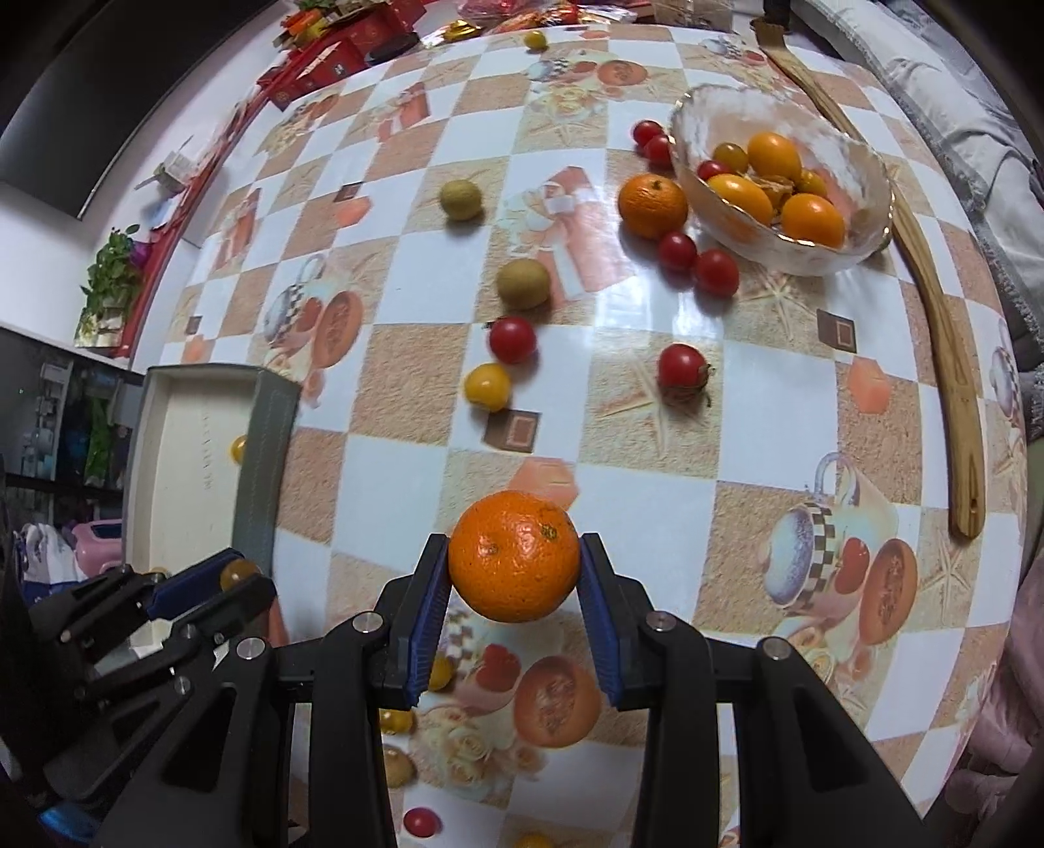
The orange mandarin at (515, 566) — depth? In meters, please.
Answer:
About 0.093 meters
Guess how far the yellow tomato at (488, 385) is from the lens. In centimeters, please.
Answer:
About 17.8 centimeters
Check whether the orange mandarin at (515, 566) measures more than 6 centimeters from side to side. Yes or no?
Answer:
No
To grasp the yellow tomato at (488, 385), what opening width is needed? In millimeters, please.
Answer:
About 23 millimeters
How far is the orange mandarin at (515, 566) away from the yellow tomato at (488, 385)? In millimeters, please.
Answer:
About 102 millimeters
